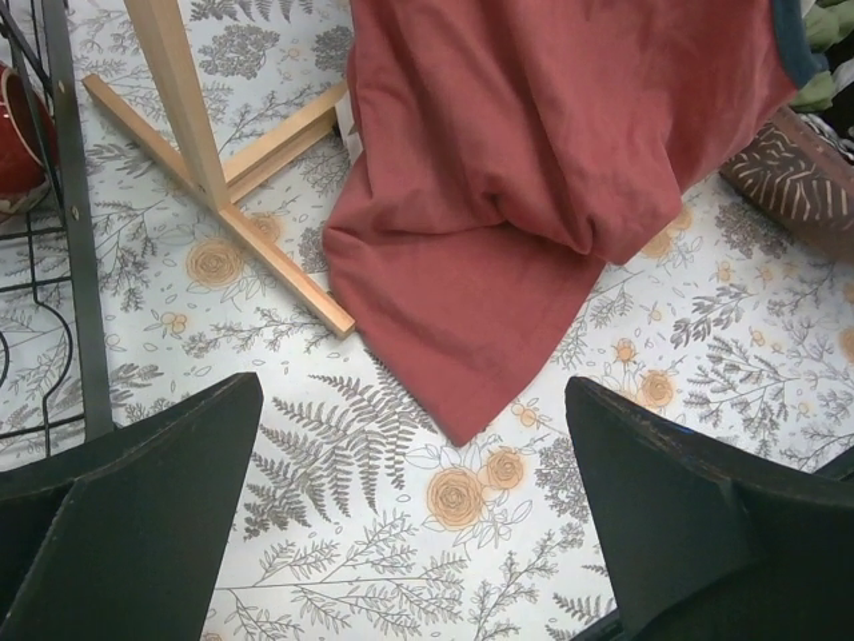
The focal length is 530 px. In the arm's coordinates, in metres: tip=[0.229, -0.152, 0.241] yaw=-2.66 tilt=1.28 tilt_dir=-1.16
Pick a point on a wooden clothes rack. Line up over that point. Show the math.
Wooden clothes rack: at (218, 183)
Spot straight below the gripper: (340, 474)
Gap right in the picture ≈ -0.094 m
Gap up in the picture ≈ 0.173 m
Picture right, in the arm's axes = (cos(yaw), sin(yaw)) = (cos(-2.66), sin(-2.66)) = (-0.886, -0.463)
Picture up, in the arm's axes = (-sin(yaw), cos(yaw)) = (0.463, -0.886)
Move = gap right · picture right + gap up · picture up = -0.094 · (-0.886, -0.463) + 0.173 · (0.463, -0.886) = (0.163, -0.110) m
Target = tip + move = (0.229, -0.152) + (0.163, -0.110) = (0.392, -0.262) m
Length of the move = √(0.163² + (-0.110)²) = 0.197 m
Lined up already (within 0.02 m)? 0.197 ≥ 0.02, so no
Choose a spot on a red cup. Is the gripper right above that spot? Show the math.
Red cup: at (22, 170)
Spot straight below the gripper: (340, 474)
Gap right in the picture ≈ -0.198 m
Gap up in the picture ≈ 0.154 m
Picture right, in the arm's axes = (cos(yaw), sin(yaw)) = (cos(-2.66), sin(-2.66)) = (-0.886, -0.463)
Picture up, in the arm's axes = (-sin(yaw), cos(yaw)) = (0.463, -0.886)
Move = gap right · picture right + gap up · picture up = -0.198 · (-0.886, -0.463) + 0.154 · (0.463, -0.886) = (0.247, -0.045) m
Target = tip + move = (0.229, -0.152) + (0.247, -0.045) = (0.476, -0.197) m
Length of the move = √(0.247² + (-0.045)²) = 0.251 m
Lined up (within 0.02 m)? 0.251 ≥ 0.02, so no
